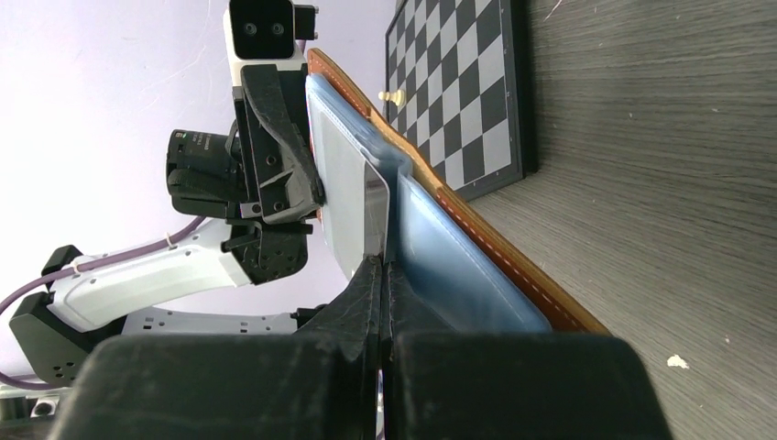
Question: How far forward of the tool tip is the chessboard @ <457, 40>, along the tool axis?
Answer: It's 295 millimetres.

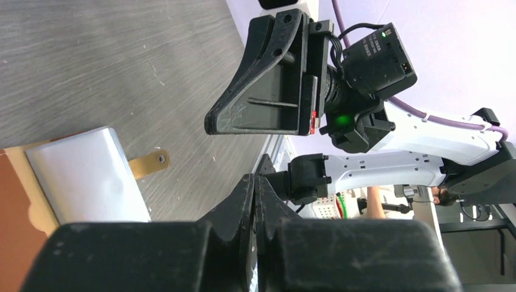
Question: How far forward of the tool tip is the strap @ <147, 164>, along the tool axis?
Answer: It's 94 millimetres.

